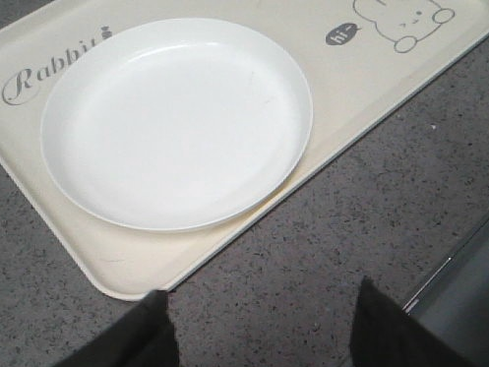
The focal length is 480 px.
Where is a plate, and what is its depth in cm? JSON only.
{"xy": [176, 123], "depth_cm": 34.8}
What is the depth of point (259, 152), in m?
0.332
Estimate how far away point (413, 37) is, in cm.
38.4
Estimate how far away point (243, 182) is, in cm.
32.0
